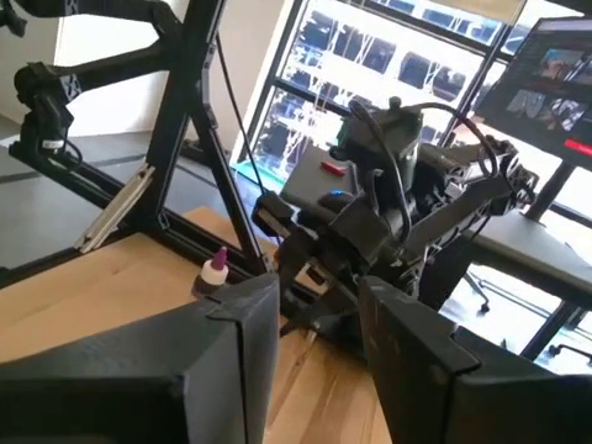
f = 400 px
1. How far must I push the gripper forward so the fingertips line up with the scattered bottles near [211, 275]?
a) 0.06m b) 0.10m c) 0.29m d) 0.17m
c
2. Test item: indicate whether the scattered bottles near [211, 275] is located left or right of the gripper.
a) left b) right
a
